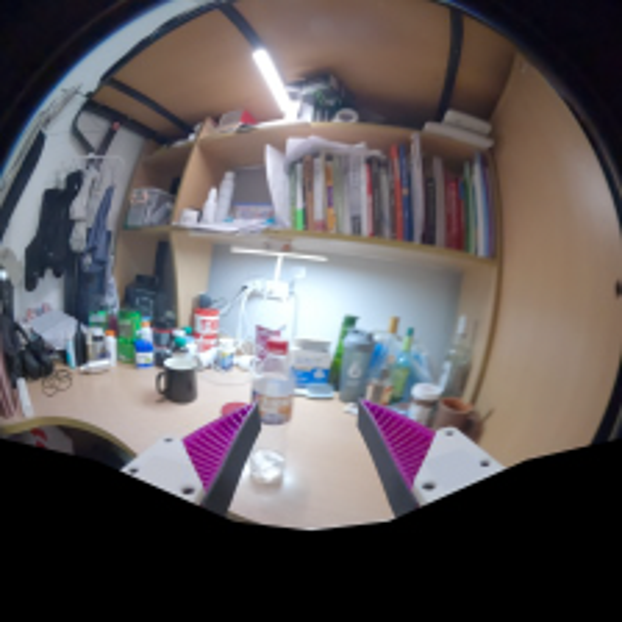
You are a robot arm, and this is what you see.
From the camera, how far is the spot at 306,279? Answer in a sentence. The camera sees the spot at 306,279 at a depth of 101.9 cm.
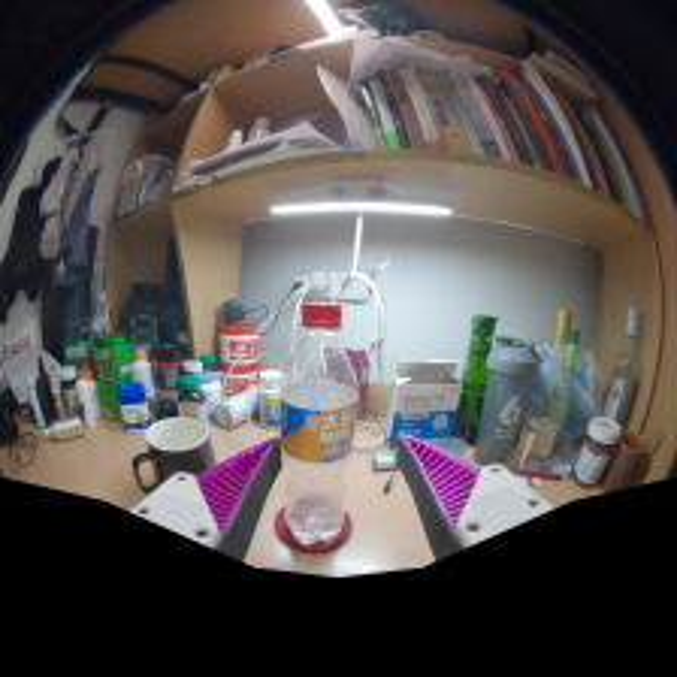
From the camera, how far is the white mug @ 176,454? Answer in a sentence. The camera sees the white mug @ 176,454 at a depth of 22.3 cm.
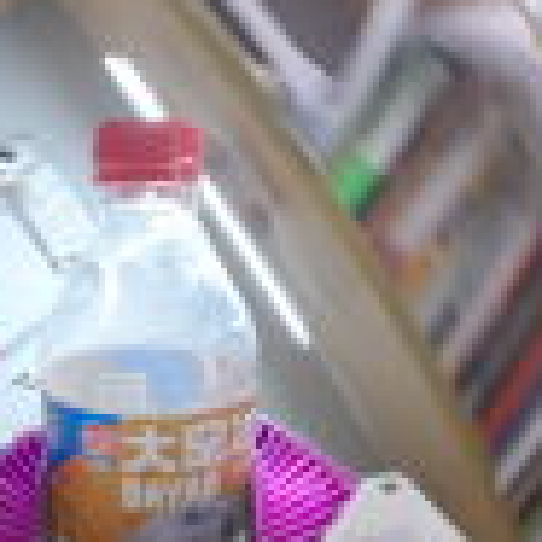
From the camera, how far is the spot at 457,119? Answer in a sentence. The camera sees the spot at 457,119 at a depth of 47.0 cm.
